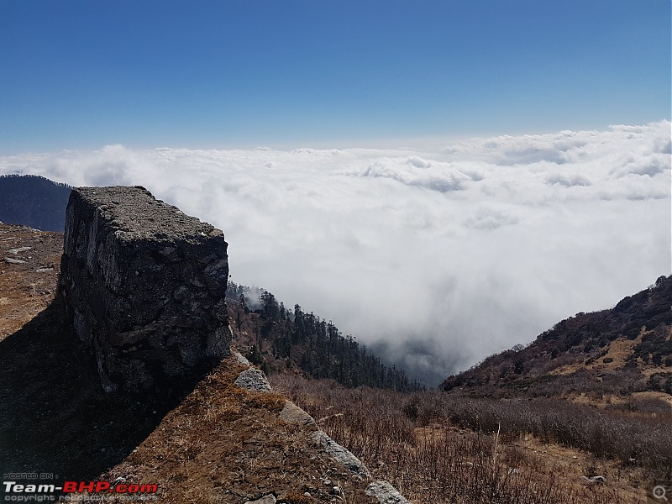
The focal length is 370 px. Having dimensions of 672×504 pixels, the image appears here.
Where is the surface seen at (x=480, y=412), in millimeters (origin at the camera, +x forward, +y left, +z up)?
(13242, -5134, -5703)

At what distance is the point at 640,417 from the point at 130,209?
2311cm

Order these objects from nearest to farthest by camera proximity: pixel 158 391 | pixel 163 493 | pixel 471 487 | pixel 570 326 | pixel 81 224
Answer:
pixel 163 493 → pixel 471 487 → pixel 158 391 → pixel 81 224 → pixel 570 326

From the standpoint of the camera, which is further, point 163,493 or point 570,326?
point 570,326

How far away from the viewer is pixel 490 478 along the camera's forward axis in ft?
20.0

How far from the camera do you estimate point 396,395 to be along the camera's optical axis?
2114cm

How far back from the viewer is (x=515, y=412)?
45.5 feet

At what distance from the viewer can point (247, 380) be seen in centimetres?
759

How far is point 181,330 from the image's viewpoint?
7.63 metres

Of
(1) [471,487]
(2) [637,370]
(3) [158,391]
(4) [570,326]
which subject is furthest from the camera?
(4) [570,326]

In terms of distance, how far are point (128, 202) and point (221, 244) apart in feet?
11.8

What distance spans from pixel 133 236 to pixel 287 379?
14.7 m

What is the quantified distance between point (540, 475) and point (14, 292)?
16.4 m

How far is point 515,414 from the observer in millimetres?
12984

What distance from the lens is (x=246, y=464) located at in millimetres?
5262

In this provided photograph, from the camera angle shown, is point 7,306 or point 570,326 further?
point 570,326

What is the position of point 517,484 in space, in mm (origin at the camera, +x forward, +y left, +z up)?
(6266, -3067, -3916)

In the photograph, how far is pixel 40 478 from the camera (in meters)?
5.38

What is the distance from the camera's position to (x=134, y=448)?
589cm

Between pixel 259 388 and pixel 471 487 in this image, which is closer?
pixel 471 487

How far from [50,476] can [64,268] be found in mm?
7569

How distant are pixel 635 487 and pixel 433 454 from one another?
4.42 metres

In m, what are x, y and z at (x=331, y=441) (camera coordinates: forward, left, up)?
(5.61, 0.07, -2.86)
